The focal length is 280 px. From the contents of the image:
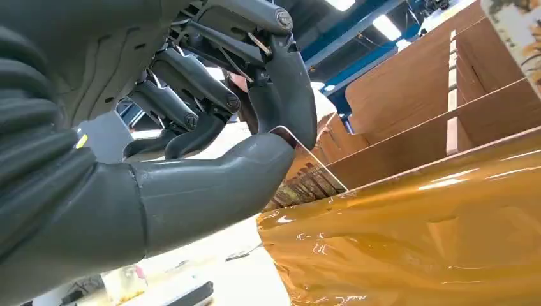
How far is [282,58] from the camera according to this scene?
0.399 ft

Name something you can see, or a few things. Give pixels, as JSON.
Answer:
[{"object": "cardboard dividers", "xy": [408, 95]}, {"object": "card", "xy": [309, 180]}]

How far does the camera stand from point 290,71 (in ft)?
0.401
